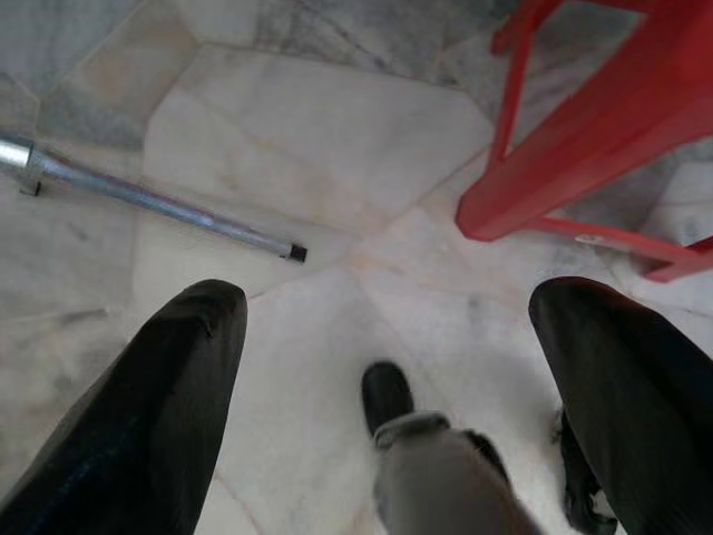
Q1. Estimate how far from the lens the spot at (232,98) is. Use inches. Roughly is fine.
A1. 27 inches

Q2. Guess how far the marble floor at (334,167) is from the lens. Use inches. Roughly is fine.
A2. 26 inches

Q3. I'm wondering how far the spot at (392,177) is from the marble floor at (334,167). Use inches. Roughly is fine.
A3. 3 inches

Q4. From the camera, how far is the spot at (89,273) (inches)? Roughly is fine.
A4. 26 inches

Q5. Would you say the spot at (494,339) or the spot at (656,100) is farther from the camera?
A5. the spot at (494,339)

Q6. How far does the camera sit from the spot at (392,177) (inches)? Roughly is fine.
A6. 26 inches

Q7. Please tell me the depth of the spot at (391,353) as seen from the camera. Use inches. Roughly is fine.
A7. 25 inches

